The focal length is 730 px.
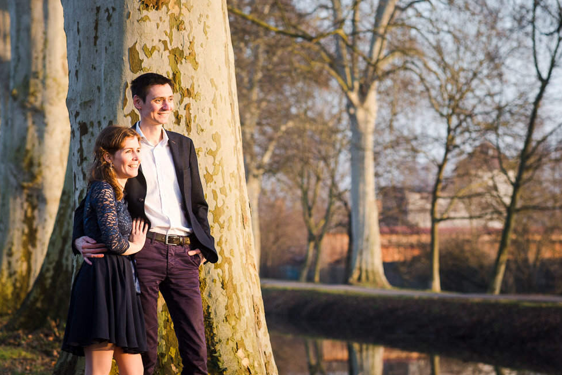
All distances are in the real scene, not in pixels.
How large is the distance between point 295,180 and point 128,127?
3397 centimetres

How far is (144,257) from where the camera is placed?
3744mm

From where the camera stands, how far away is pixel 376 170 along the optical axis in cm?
3145

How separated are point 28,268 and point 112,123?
8.35 metres

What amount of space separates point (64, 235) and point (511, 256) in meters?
21.8

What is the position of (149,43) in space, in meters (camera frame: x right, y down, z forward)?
(-0.79, -0.86, 4.44)

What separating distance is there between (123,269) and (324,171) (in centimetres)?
3468

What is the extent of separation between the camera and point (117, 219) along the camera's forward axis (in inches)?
142

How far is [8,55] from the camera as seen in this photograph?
14354 mm

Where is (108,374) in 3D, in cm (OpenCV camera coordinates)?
(-86, 93, 365)

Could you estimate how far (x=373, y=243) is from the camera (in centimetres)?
2363

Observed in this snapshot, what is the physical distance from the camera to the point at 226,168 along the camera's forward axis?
452 cm

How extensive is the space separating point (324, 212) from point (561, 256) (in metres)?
22.9

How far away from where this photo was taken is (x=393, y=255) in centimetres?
3637

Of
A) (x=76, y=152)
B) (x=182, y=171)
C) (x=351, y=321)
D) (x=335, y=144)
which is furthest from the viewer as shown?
(x=335, y=144)

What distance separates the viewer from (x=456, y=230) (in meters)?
30.4

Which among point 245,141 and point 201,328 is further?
point 245,141

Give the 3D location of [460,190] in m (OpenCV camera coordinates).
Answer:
(5.98, 0.12, 24.30)

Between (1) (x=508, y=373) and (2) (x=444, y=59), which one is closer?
(1) (x=508, y=373)

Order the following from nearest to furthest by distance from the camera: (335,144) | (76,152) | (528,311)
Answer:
1. (76,152)
2. (528,311)
3. (335,144)

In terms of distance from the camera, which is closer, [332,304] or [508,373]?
[508,373]

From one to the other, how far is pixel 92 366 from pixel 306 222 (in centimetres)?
3462

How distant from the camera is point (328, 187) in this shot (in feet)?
133
